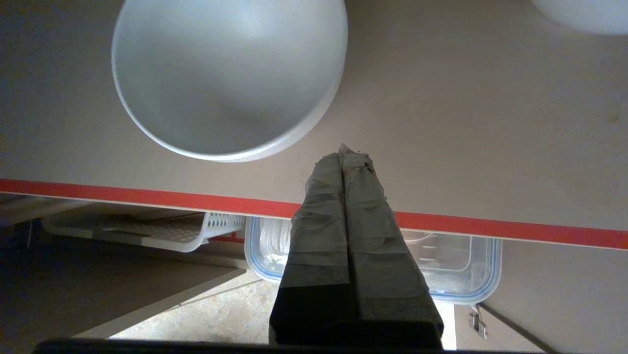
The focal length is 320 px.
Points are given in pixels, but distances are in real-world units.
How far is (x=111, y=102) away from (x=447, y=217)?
0.239 meters

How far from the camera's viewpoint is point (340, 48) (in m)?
0.150

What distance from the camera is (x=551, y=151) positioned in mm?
184

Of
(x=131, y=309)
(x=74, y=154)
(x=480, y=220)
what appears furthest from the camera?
(x=131, y=309)

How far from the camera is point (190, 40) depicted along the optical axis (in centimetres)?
18.4

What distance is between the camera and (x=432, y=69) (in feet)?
0.661

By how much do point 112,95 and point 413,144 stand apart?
0.694ft

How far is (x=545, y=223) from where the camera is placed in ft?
0.582

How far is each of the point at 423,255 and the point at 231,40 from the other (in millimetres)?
304

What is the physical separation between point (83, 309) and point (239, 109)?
0.268 m

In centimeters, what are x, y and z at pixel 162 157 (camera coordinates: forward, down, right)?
(21.5, -1.4, -10.4)

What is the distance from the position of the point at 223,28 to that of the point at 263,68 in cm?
3.3

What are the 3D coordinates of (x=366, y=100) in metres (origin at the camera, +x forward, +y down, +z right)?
(0.204, -0.050, 0.033)

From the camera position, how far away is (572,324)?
265 mm

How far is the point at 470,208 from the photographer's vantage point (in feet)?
0.608

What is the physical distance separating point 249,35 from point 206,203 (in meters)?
0.111

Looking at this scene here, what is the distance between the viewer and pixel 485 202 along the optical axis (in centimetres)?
18.5

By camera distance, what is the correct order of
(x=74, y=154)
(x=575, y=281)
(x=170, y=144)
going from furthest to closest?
(x=575, y=281)
(x=74, y=154)
(x=170, y=144)

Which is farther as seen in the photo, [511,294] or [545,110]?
[511,294]

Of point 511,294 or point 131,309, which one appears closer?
point 131,309

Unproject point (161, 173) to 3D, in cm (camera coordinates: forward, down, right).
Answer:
(21.3, -0.3, -10.5)

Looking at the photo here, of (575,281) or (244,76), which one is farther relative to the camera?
(575,281)

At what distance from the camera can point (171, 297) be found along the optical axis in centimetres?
37.2
